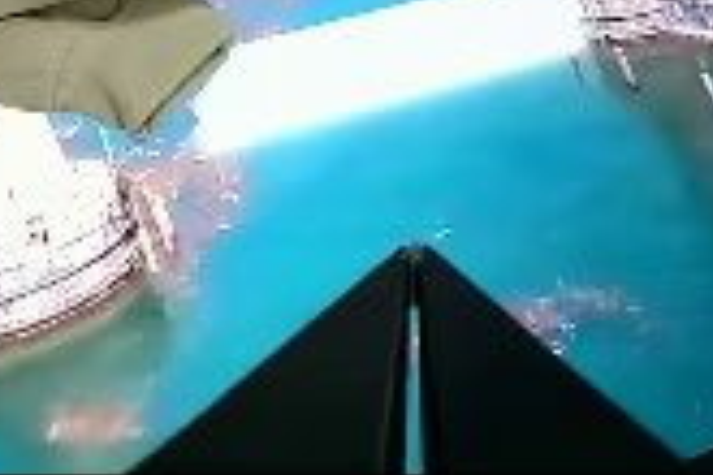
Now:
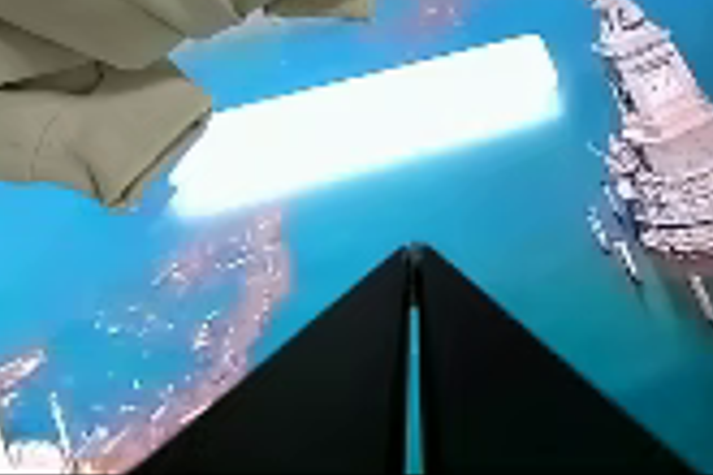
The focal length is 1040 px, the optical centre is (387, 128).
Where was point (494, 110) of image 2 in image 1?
[521, 36]
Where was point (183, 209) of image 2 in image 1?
[205, 143]
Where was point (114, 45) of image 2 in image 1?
out of view
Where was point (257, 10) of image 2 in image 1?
out of view
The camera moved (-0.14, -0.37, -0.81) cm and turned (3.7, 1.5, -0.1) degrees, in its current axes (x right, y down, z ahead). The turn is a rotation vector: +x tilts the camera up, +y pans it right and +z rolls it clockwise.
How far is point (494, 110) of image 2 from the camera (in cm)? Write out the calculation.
In image 1: (521, 36)
Lens distortion: small
Without the rotation = (521, 36) rotated by (-3.7, -1.5, 0.1) degrees = (493, 104)
Disparity in y = 104 - 110 = -6 px, too small to triangulate
Estimated depth ≈ 60.5 cm
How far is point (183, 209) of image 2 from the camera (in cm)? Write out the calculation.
In image 1: (205, 143)
Lens distortion: small
Without the rotation = (205, 143) rotated by (-3.7, -1.5, 0.1) degrees = (176, 210)
Disparity in x = 176 - 183 = -7 px, too small to triangulate
Estimated depth ≈ 54.8 cm
